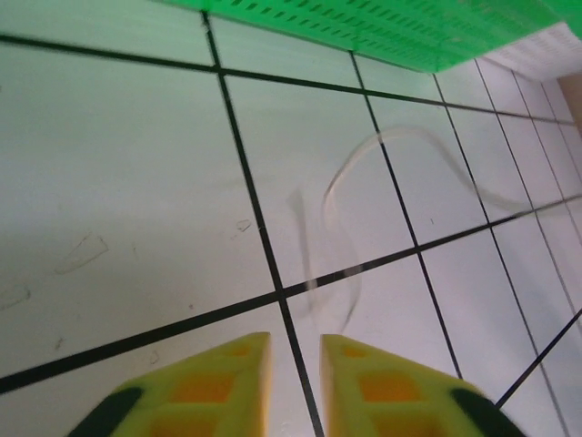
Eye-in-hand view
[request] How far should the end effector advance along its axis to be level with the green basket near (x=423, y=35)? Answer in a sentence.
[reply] Moving straight along its axis, the tool tip reaches the level of the green basket near (x=423, y=35) after 16.0 cm.
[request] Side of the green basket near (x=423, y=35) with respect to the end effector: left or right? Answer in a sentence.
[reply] To line up with the green basket near (x=423, y=35), the gripper must shift right.
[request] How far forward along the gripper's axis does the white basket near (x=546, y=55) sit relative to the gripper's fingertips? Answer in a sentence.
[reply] For the fingertips to be even with the white basket near (x=546, y=55), the arm must advance 34.0 cm.
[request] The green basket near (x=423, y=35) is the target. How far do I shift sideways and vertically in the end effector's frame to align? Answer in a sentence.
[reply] Move the gripper 7.4 cm to the right and 7.6 cm up.
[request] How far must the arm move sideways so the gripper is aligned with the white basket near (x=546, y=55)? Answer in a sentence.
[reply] The side-to-side move that centers the gripper on the white basket near (x=546, y=55) is 26.4 cm to the right.
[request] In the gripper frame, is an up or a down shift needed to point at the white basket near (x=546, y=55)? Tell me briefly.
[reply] You'd move up.
